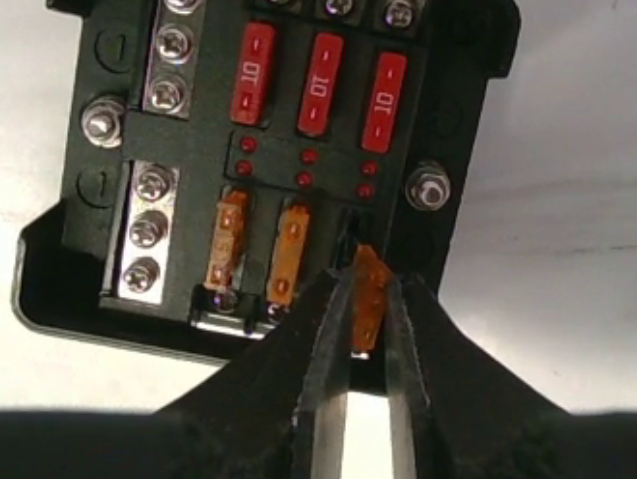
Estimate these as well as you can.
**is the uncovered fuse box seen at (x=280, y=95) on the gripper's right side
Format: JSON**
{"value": false}

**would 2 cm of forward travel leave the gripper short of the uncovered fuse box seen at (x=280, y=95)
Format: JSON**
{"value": true}

